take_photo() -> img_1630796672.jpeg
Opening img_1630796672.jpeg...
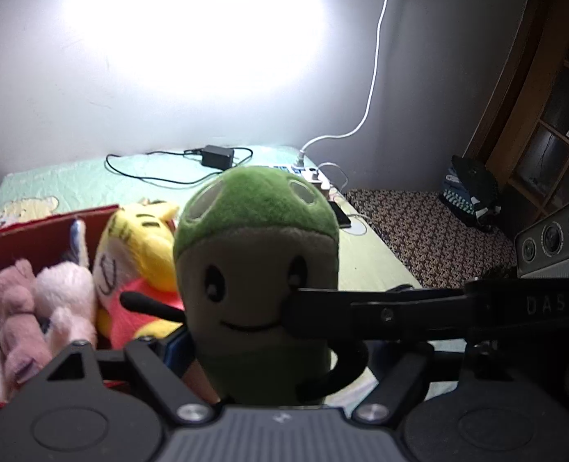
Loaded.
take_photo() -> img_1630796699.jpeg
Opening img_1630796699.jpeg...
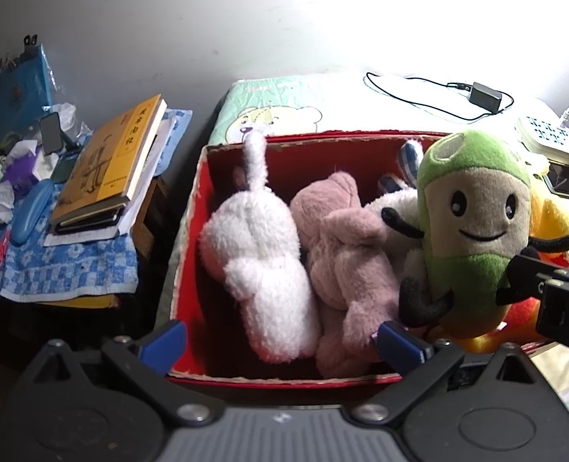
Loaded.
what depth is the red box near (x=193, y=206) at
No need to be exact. Close to 215 mm.
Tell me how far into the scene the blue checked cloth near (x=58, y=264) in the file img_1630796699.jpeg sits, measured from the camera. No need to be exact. Approximately 376 mm.
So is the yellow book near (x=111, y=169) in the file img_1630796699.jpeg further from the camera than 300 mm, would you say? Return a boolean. True
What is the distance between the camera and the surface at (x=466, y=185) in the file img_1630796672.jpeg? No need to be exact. Close to 1051 mm.
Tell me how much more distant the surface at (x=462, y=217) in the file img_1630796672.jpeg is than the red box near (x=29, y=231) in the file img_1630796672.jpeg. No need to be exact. Something like 825 mm.
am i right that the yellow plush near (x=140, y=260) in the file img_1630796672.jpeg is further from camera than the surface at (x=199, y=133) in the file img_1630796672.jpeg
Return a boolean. False
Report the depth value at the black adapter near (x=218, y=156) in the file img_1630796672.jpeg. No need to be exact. Estimated at 634 mm.
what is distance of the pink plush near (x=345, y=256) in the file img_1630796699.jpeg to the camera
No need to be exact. That's 189 mm.
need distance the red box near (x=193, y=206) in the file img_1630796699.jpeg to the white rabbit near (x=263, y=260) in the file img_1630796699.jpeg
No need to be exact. That's roughly 66 mm.
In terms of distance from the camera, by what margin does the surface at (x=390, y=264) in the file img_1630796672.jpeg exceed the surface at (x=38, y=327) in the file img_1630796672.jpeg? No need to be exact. Estimated 358 mm.
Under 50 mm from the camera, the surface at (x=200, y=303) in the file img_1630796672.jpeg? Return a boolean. False
